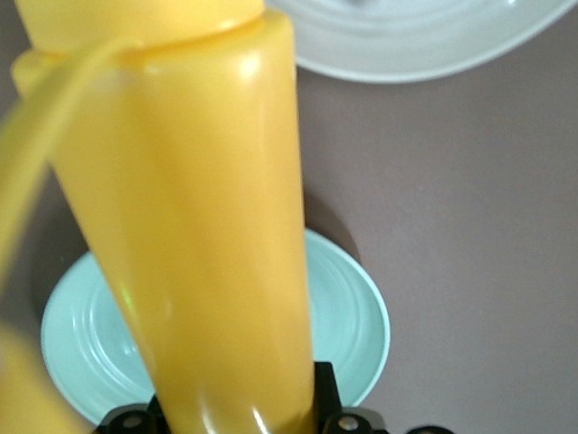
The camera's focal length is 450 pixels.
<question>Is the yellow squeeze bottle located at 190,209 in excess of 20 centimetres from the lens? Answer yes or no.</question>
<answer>no</answer>
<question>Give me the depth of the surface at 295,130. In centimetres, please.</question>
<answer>8 centimetres</answer>
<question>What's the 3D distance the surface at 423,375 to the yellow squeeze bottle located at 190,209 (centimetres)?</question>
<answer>31 centimetres</answer>
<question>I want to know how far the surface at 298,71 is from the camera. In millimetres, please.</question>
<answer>208 millimetres</answer>
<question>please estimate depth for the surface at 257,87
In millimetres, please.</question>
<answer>66 millimetres</answer>
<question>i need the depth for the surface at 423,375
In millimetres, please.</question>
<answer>332 millimetres</answer>
